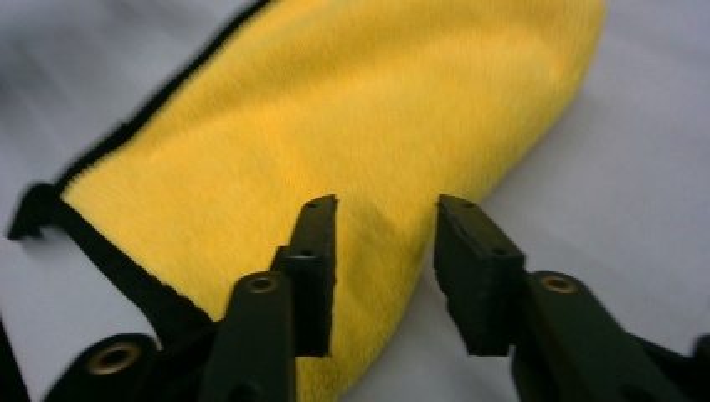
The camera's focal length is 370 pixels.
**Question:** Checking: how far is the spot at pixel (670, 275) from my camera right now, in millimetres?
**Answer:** Maybe 114 mm.

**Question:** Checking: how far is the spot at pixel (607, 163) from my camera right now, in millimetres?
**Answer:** Maybe 134 mm.

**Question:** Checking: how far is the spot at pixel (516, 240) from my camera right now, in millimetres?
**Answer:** Maybe 127 mm.

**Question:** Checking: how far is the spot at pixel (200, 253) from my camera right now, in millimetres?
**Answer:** Maybe 109 mm.

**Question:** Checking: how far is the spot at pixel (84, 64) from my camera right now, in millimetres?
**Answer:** Maybe 217 mm.

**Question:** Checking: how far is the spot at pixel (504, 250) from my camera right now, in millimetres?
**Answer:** Maybe 70 mm.

